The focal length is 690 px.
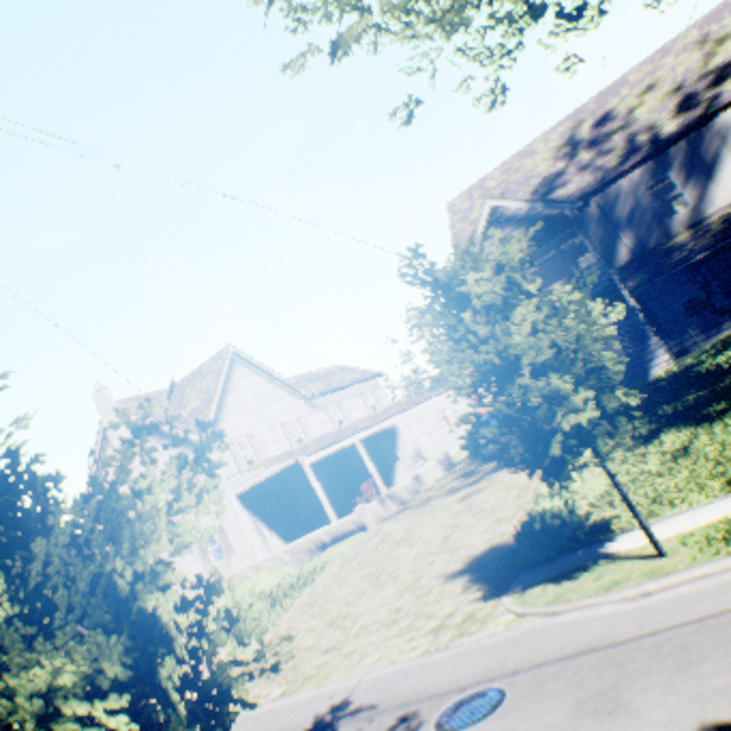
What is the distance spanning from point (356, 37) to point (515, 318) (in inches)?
406

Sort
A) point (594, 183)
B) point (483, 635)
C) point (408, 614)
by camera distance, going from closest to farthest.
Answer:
1. point (483, 635)
2. point (408, 614)
3. point (594, 183)

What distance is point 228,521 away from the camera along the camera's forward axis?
1344 inches

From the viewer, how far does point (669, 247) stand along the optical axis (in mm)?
26878

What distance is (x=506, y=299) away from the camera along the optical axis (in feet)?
40.3

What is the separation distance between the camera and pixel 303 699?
14717 mm

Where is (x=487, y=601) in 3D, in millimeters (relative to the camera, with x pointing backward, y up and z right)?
(-15030, -4750, 2331)

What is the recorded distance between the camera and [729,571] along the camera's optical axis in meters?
11.0

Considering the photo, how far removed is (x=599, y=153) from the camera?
2909 cm

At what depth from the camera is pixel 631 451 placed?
1950cm

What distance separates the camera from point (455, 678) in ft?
38.9

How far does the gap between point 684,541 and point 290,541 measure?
2555cm

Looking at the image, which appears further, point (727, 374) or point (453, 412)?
point (453, 412)

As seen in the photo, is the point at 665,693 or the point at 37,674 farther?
the point at 665,693

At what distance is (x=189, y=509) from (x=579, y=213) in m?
26.8

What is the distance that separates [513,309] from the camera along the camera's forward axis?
12.2m

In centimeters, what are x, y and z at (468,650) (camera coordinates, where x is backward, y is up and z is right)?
(-1285, -492, 165)

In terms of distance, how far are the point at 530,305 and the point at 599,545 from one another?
5.65 m

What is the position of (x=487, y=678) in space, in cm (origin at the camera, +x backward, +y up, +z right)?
(-1124, -469, 172)

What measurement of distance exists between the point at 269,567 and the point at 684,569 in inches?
965

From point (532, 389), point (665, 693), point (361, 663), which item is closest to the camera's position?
point (665, 693)

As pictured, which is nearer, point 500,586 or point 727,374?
point 500,586

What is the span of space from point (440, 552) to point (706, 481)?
7791mm
